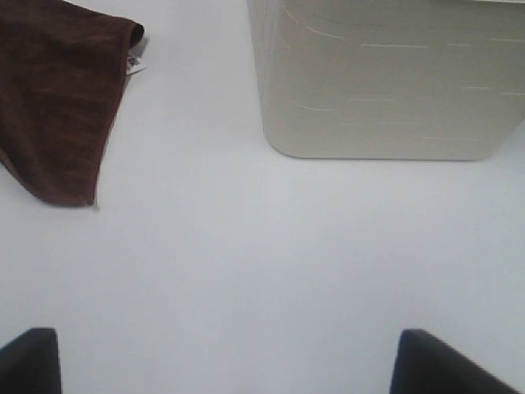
To grasp the towel at (x=18, y=80), the jaws have to slide left.
In the end effector frame, the vertical misalignment between the approach axis and the towel at (x=18, y=80) is 32 mm up.
Counting only the direction the gripper points, the towel at (x=18, y=80) is ahead of the jaw tips by 380 mm.
